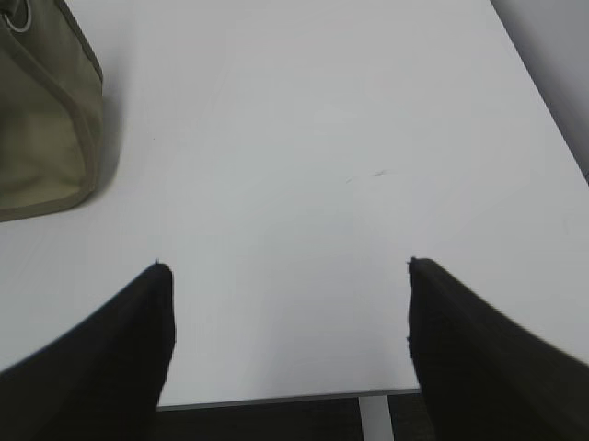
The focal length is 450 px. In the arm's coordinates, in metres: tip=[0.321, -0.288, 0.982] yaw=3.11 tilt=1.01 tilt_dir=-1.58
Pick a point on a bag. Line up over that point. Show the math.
Bag: at (50, 68)
Spot straight below the gripper: (301, 417)
Gap right in the picture ≈ -0.185 m
Gap up in the picture ≈ 0.237 m
Picture right, in the arm's axes = (cos(yaw), sin(yaw)) = (cos(3.11), sin(3.11)) = (-1.000, 0.032)
Picture up, in the arm's axes = (-sin(yaw), cos(yaw)) = (-0.032, -1.000)
Move = gap right × picture right + gap up × picture up = -0.185 × (-1.000, 0.032) + 0.237 × (-0.032, -1.000) = (0.177, -0.243) m
Target = tip + move = (0.321, -0.288) + (0.177, -0.243) = (0.498, -0.531) m
Distance to move = √(0.177² + (-0.243)²) = 0.301 m
Lined up to begin with (within 0.02 m)? 0.301 ≥ 0.02, so no
